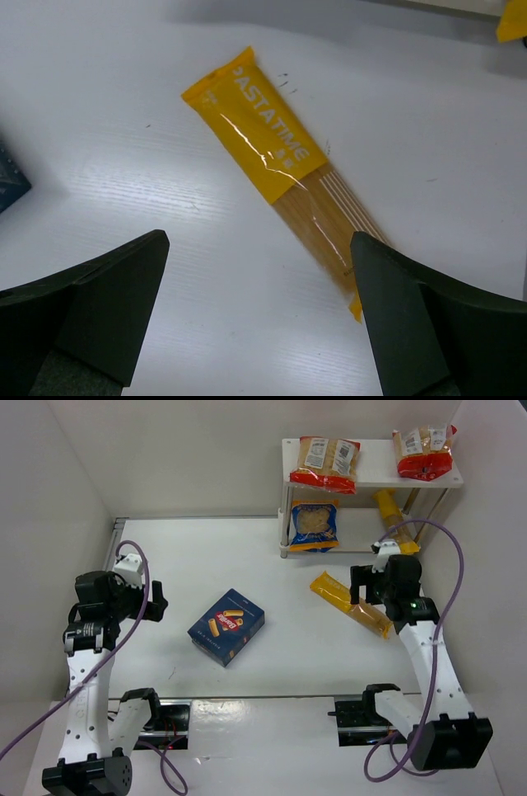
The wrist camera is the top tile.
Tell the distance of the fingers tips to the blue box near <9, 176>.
The gap from the gripper tips to the blue box near <9, 176> is around 32.8 cm.
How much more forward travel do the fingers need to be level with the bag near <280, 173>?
In the gripper's forward direction, the gap from the tips to the bag near <280, 173> measures 14.6 cm.
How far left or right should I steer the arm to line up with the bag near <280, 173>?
The horizontal offset in the image from the tool tip to the bag near <280, 173> is 1.4 cm right.
